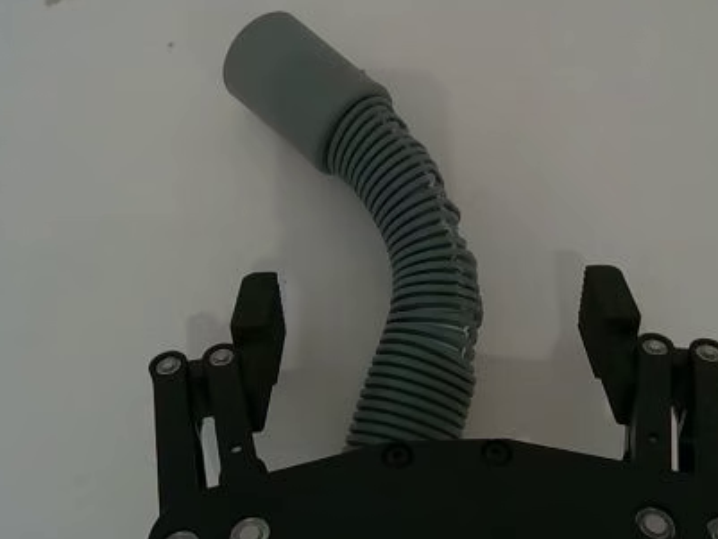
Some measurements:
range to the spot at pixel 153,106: 8.6 inches.
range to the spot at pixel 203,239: 8.0 inches.
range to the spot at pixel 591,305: 6.6 inches.
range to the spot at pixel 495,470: 4.5 inches.
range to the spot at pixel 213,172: 8.3 inches.
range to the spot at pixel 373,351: 7.6 inches.
